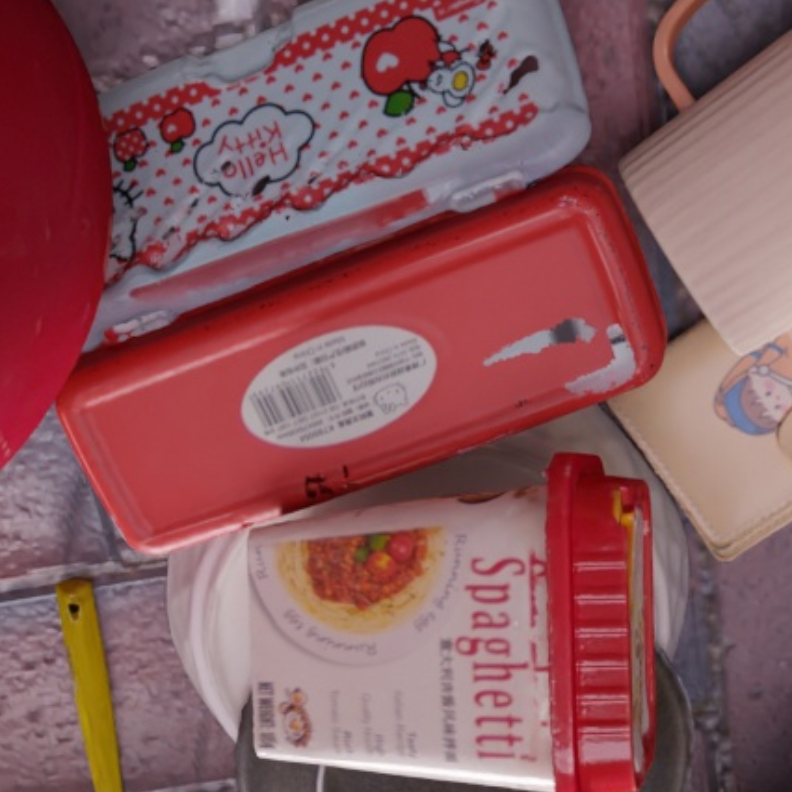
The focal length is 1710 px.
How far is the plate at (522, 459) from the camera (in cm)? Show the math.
Opposite edges: (168, 616), (683, 521)
Real span: about 20.3 cm
Span in the image = sqrt((683 - 168)^2 + (616 - 521)^2) = 524 px
Depth = focal length * real span / span in the image = 1710 * 20.3 / 524 = 66.2 cm
